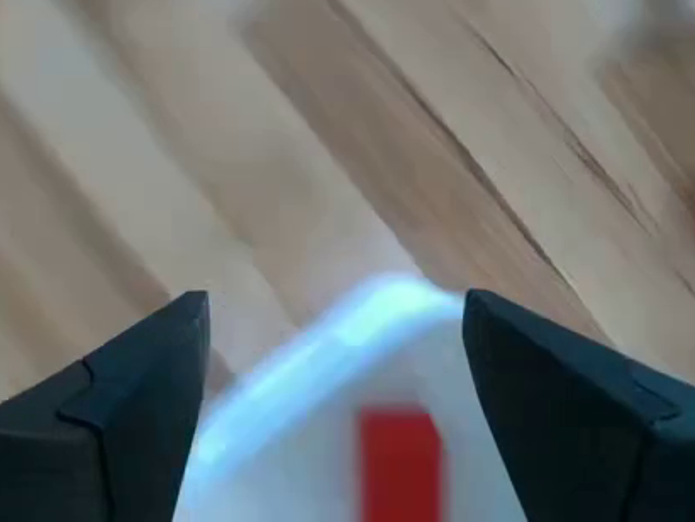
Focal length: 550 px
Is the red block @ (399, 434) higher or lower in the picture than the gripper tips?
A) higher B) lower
B)
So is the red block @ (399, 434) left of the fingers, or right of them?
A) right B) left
A)
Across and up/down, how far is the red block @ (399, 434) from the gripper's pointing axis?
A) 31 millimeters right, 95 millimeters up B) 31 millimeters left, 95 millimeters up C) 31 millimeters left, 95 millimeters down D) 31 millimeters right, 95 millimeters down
D)
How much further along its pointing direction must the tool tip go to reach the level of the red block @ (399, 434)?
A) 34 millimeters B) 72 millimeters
B)
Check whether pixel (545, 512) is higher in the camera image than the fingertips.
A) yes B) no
B)
